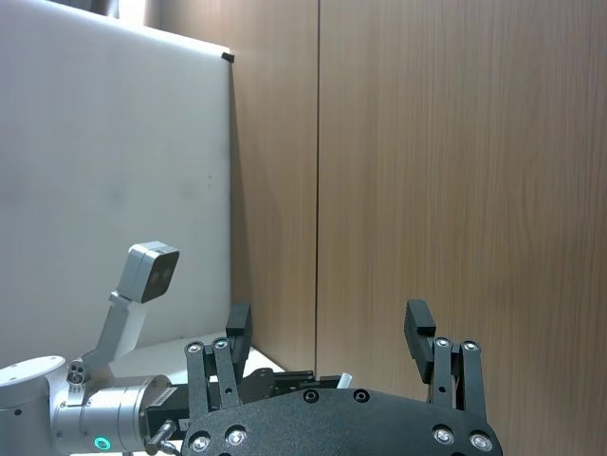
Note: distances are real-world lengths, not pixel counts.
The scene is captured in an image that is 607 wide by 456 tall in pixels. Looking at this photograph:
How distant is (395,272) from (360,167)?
0.15 m

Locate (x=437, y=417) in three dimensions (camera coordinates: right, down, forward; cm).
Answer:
(3.9, 5.6, 10.9)

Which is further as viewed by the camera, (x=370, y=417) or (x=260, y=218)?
(x=260, y=218)

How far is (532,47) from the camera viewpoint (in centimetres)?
33.5

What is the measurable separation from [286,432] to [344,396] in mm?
21

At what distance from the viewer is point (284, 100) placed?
2.230 ft

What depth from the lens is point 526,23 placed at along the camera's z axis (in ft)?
1.11

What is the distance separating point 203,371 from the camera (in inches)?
5.32

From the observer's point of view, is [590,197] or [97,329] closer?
[590,197]

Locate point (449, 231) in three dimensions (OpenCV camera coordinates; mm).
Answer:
(162, 4, 419)

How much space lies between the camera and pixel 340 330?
0.59m

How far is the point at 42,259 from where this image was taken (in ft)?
2.25

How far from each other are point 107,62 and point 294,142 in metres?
0.40

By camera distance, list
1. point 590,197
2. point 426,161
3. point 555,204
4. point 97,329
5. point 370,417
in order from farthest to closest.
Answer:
point 97,329 → point 426,161 → point 555,204 → point 590,197 → point 370,417

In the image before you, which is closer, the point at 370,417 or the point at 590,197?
the point at 370,417

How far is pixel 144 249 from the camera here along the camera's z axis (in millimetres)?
281

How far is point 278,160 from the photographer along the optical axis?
0.71 metres

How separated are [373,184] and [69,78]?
1.942 feet

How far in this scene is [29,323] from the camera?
68.7 cm

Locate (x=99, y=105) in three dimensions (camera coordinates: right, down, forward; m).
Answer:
(-0.396, -0.235, 0.710)

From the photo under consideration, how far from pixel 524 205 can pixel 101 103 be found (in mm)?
735

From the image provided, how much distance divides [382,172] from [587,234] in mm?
244

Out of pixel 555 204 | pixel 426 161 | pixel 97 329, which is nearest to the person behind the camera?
pixel 555 204
